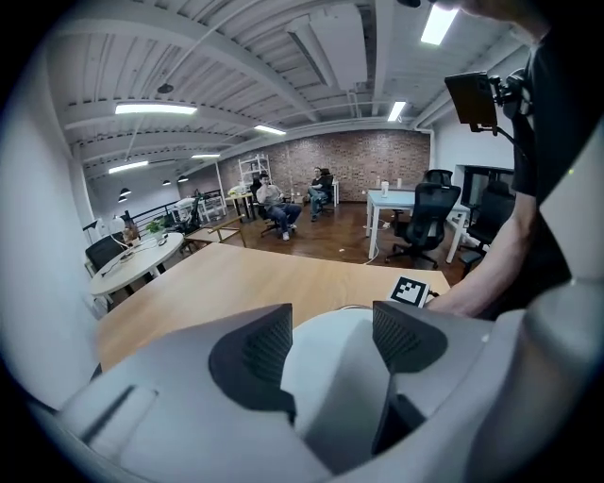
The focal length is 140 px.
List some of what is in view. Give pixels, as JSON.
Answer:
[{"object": "brick wall", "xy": [350, 160]}]

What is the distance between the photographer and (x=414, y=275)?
0.441 metres

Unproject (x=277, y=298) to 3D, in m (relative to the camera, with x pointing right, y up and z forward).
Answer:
(-0.079, -0.196, 0.427)

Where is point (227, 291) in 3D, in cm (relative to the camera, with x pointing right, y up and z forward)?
(-27.2, -19.7, 46.4)

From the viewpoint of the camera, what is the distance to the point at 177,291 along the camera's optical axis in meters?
0.444

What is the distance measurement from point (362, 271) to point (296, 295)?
0.265m

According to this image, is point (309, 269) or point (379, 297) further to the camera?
point (309, 269)

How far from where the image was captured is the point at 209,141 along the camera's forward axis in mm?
3409

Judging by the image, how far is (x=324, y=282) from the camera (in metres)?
0.479

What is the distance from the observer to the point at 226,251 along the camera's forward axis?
29.09 inches

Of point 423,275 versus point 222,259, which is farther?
point 222,259

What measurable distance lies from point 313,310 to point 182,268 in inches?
26.94

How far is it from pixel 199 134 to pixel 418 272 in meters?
5.387

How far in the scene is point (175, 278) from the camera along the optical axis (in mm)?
520

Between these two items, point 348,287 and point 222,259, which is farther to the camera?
point 222,259

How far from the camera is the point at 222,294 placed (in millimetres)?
446

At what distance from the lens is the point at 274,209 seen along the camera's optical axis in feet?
8.273

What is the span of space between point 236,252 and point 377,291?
0.677m
